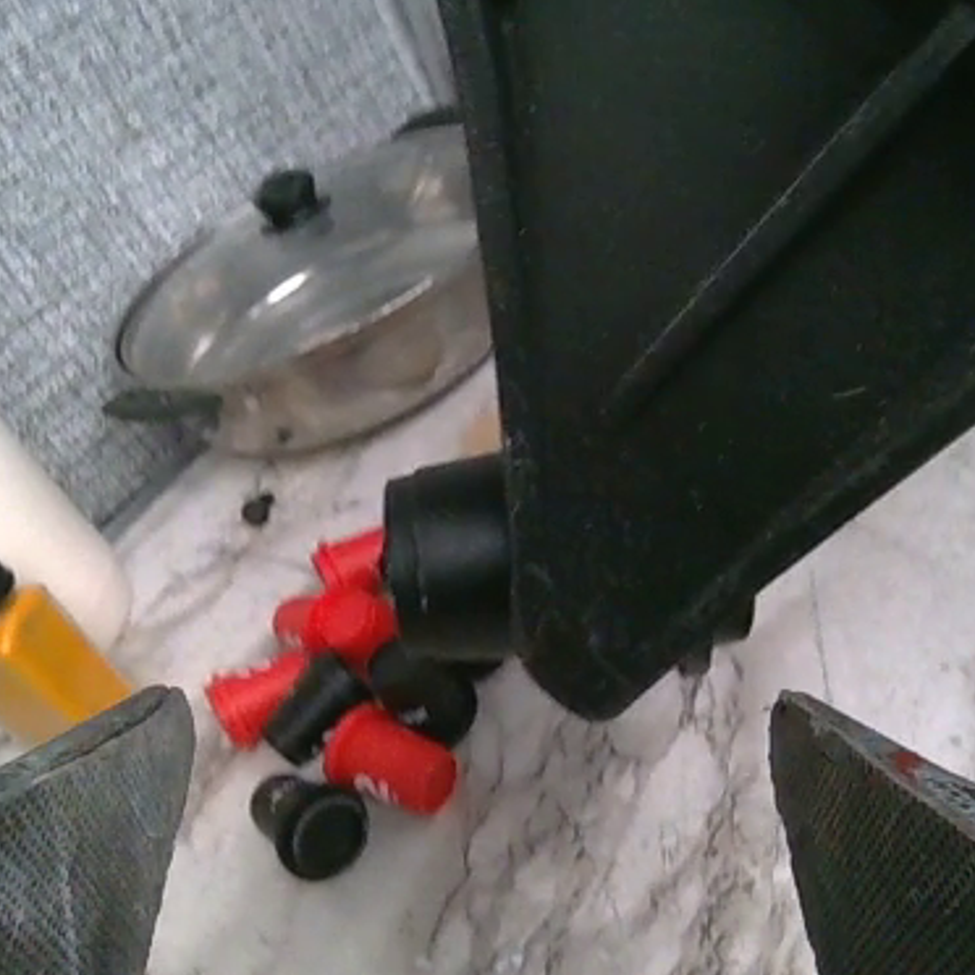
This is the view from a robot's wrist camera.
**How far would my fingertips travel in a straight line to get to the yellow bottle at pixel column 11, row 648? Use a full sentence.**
The yellow bottle at pixel column 11, row 648 is located 332 millimetres from the end effector's fingertips.

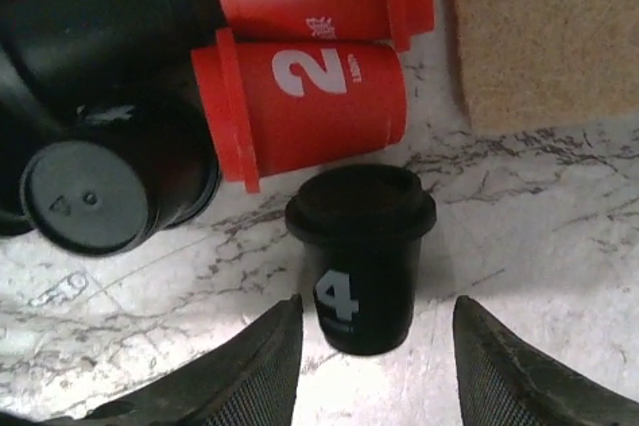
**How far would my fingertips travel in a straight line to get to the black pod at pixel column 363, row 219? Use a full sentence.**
The black pod at pixel column 363, row 219 is located 39 millimetres from the end effector's fingertips.

